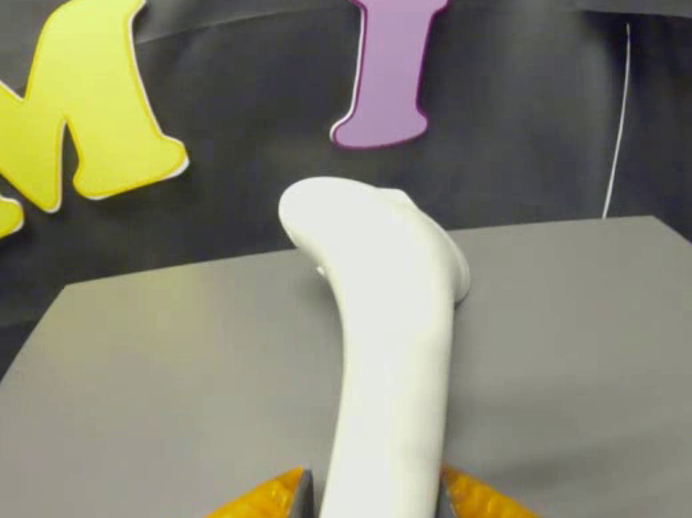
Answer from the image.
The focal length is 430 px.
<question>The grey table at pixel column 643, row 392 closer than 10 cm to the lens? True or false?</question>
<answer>false</answer>
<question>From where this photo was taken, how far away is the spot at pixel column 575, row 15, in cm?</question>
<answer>approximately 41.8 cm</answer>
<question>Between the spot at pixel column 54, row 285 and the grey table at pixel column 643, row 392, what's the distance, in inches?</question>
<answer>approximately 26.8 in</answer>
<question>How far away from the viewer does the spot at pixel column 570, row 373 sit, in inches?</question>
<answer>approximately 6.6 in</answer>
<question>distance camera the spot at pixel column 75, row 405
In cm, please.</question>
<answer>approximately 17.7 cm</answer>
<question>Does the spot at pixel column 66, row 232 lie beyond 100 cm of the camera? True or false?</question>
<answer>false</answer>
